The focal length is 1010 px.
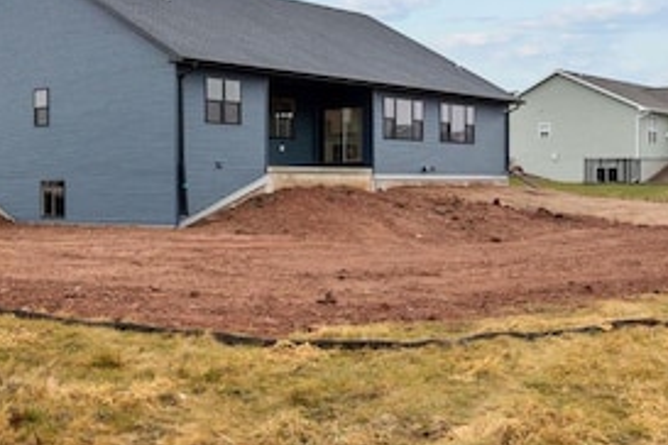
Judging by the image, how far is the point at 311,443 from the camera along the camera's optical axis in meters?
6.92

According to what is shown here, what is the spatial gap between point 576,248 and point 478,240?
3174 millimetres

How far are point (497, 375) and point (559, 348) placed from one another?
121cm

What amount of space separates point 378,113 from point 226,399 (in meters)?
24.3

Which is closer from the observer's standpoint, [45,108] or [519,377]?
[519,377]

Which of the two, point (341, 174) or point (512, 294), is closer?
point (512, 294)

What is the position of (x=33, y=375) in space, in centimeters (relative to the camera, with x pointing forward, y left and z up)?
(821, 247, -127)

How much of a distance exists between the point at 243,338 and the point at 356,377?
152cm

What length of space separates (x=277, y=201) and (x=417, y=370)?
54.9ft

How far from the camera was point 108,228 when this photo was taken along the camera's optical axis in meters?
24.1

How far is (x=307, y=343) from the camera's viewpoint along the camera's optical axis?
30.6 feet

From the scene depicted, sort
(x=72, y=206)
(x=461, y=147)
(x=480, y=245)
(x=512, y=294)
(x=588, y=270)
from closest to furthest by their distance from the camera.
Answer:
(x=512, y=294) < (x=588, y=270) < (x=480, y=245) < (x=72, y=206) < (x=461, y=147)

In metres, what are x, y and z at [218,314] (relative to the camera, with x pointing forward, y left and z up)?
(10.95, 1.24, -0.98)

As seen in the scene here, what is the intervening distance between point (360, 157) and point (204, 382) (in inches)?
933

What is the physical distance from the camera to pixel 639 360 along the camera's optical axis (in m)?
9.24

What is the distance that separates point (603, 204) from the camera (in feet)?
110

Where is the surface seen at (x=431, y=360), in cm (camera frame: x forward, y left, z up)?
(899, -79, -115)

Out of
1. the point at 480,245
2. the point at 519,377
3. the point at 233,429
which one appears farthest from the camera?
the point at 480,245

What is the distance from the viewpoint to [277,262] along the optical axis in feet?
54.9

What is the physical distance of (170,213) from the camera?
2399 cm

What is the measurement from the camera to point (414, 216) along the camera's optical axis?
2577cm

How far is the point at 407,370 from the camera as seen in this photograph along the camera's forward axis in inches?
340

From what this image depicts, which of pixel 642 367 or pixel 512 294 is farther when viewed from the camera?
pixel 512 294
